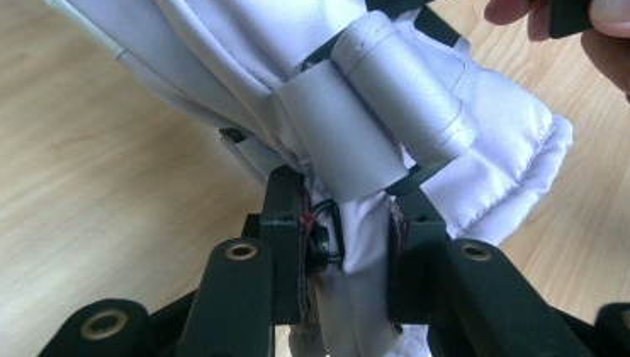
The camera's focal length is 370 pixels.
Seen from the camera, the spot at (179,322) lies at a depth of 6.8 centimetres.
The straight-line distance between the spot at (121,181) and the spot at (440,116) is 16.8 centimetres.
The depth of the spot at (518,232) is 23.9 centimetres.
Looking through the camera, the spot at (440,116) is about 7.1 centimetres away.
Measured from the camera, the spot at (214,155) is 20.5 centimetres away.
Relative to the camera, the spot at (121,181) sits at a depth of 18.5 centimetres.
Measured from the camera, the spot at (4,155) is 17.5 centimetres away.
The camera sees the spot at (352,72) at a depth of 7.5 centimetres.
